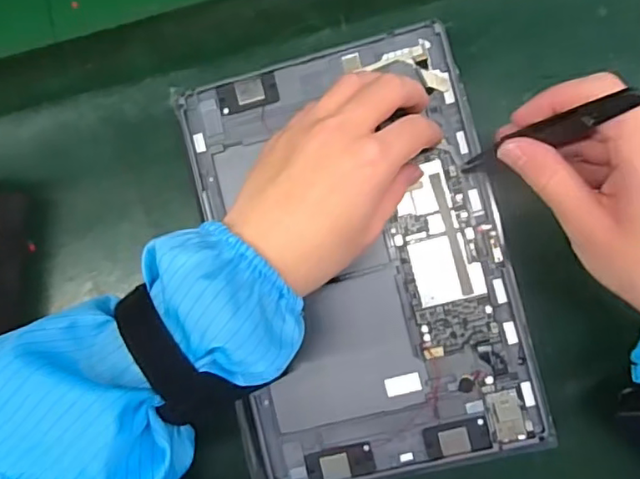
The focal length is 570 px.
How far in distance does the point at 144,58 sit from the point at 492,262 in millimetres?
264

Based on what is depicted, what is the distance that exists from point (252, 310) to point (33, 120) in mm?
247

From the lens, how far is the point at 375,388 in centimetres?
34.2

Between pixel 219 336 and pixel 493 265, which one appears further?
pixel 493 265

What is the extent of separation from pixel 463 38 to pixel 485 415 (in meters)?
0.237

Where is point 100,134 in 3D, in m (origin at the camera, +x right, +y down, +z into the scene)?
(-0.148, -0.070, 0.381)

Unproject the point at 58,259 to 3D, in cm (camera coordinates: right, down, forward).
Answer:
(-17.9, 1.3, 38.4)

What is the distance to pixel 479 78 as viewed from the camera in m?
0.378

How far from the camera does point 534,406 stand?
0.334 meters

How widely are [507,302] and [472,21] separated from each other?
182 millimetres

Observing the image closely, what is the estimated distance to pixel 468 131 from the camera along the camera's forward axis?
0.346 m

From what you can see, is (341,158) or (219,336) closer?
(219,336)

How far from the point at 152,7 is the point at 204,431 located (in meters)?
0.288

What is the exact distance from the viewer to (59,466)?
227mm

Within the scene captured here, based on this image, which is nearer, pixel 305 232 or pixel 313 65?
pixel 305 232

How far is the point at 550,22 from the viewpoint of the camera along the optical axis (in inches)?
14.78

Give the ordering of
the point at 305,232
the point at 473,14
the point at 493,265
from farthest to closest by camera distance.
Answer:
the point at 473,14
the point at 493,265
the point at 305,232

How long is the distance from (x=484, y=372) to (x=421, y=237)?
0.287 ft

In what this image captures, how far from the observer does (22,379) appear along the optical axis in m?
0.236

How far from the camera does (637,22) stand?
0.369 metres

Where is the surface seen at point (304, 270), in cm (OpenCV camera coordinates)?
(-0.7, 1.5, 26.4)

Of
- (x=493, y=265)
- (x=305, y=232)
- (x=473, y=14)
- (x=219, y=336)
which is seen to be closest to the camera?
(x=219, y=336)

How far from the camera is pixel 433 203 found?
34.2 centimetres
